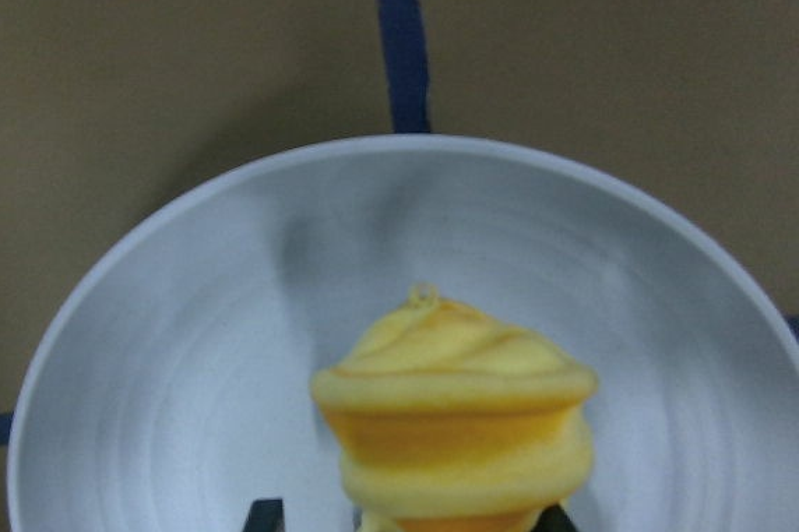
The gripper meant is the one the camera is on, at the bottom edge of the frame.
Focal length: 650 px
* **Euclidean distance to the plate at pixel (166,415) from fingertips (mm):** 71
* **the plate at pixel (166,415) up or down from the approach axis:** up
